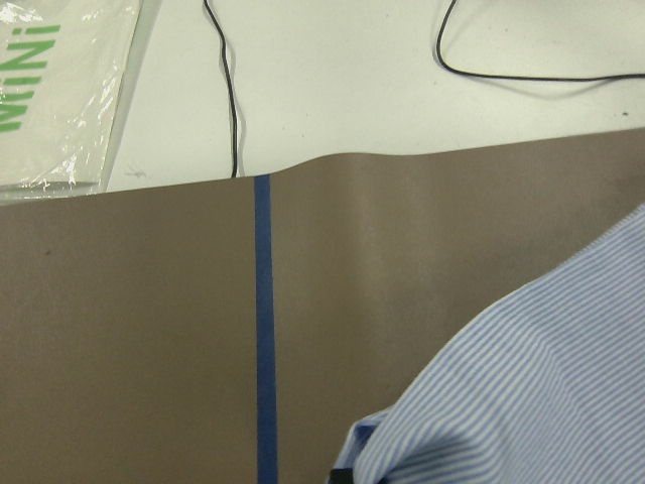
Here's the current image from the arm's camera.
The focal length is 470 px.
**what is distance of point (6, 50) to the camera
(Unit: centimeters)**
52.9 cm

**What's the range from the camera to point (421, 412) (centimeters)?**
17.5 cm

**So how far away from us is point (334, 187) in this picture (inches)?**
11.2 in

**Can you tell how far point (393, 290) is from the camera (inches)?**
10.1 in

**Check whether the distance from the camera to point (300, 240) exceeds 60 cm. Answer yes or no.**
no

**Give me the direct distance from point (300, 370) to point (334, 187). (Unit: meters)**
0.110 m

